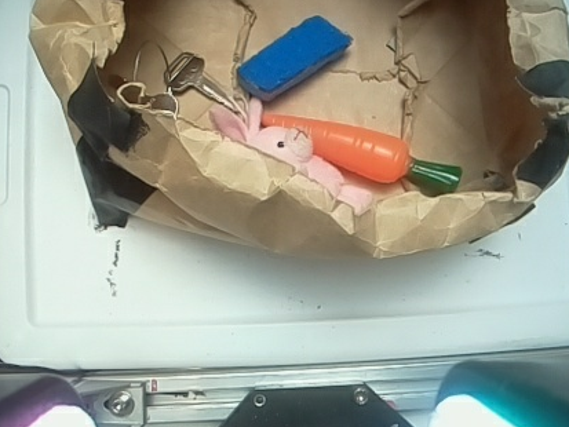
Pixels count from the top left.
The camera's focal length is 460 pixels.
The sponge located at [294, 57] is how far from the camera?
281 mm
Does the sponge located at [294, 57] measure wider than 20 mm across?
yes
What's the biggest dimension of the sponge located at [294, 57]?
72 mm
